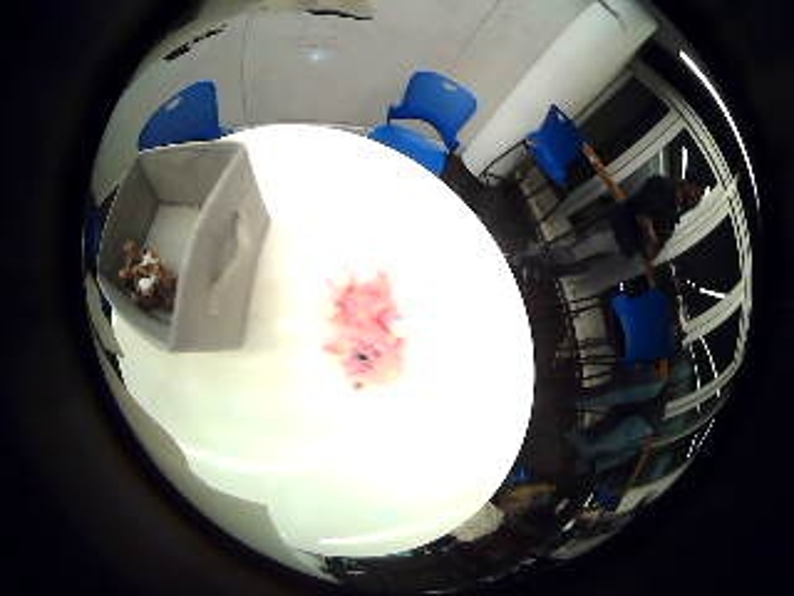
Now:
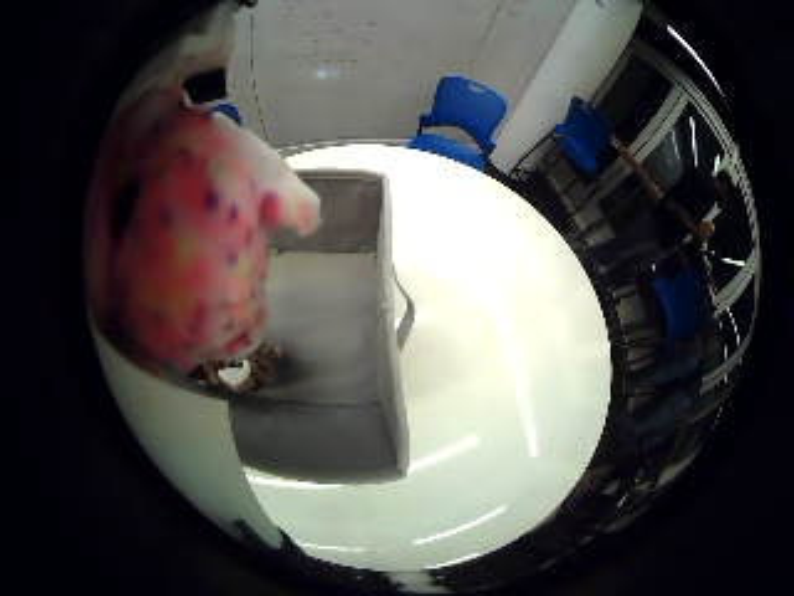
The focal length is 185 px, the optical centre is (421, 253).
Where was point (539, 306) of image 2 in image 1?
[433, 294]
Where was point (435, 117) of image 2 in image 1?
[405, 110]
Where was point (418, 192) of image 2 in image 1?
[330, 170]
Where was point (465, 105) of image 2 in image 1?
[434, 101]
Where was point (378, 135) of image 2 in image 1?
[352, 122]
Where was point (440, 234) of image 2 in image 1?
[336, 208]
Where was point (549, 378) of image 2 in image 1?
[433, 375]
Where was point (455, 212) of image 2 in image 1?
[361, 190]
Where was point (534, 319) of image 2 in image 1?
[423, 306]
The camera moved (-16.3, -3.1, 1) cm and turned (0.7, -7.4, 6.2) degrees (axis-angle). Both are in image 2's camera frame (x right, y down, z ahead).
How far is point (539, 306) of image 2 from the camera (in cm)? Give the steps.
Match in image 1: (433, 294)
Lens distortion: too large to triangulate
Depth ≈ 32.8 cm
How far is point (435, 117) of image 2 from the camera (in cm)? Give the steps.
Match in image 1: (405, 110)
Lens distortion: too large to triangulate
Depth ≈ 100.1 cm
